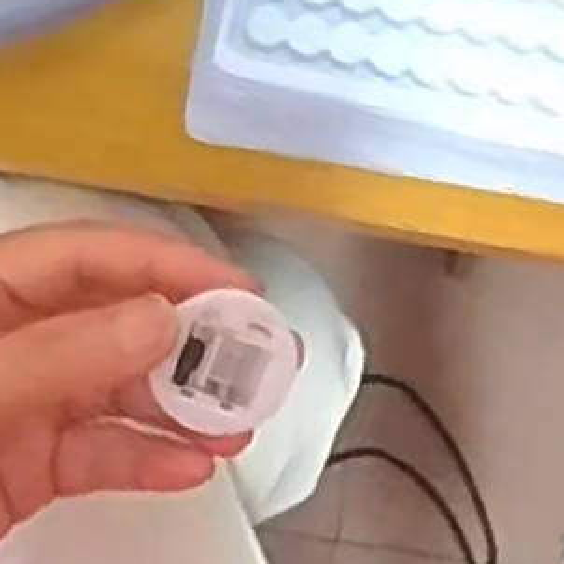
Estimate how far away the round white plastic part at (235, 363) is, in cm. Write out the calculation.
Edge pixels: (151, 372), (298, 372)
Actual span ≈ 3.3 cm
Apparent span = 298 - 151 = 147 px
Focal length ≈ 1300 px
Depth = focal length · actual span / apparent span = 1300 · 3.3 / 147 = 29.2 cm
